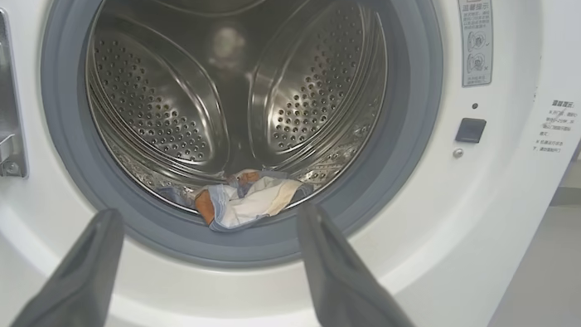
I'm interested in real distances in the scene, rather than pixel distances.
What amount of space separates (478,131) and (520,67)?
0.06m

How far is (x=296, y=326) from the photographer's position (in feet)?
1.43

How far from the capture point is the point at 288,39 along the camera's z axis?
0.67 m

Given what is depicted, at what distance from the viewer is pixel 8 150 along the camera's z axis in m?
0.30

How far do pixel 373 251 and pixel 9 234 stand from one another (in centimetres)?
35.2

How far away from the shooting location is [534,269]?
108.8 centimetres

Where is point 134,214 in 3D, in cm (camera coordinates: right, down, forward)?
(-14.8, 4.9, 36.7)

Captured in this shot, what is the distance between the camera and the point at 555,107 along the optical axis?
37.6 cm

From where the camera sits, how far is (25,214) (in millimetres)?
341

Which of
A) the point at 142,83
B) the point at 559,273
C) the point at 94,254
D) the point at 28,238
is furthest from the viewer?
the point at 559,273

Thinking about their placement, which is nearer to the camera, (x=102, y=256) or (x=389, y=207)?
(x=102, y=256)

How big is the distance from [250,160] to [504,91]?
1.477 feet

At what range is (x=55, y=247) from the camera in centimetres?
36.0

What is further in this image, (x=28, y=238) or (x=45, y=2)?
(x=28, y=238)

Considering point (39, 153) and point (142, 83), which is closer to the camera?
point (39, 153)

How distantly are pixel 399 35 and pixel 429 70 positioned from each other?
39 millimetres

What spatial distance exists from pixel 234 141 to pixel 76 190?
401 millimetres

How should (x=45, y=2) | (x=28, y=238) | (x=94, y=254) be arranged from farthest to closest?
(x=28, y=238), (x=45, y=2), (x=94, y=254)

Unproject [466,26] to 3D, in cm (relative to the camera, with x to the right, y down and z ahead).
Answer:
(13.8, -10.9, 35.2)

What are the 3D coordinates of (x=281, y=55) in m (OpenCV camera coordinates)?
(-0.018, -0.177, 0.680)

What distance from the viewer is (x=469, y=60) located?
364 mm

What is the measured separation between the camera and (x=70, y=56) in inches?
11.68

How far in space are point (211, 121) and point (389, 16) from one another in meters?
0.42
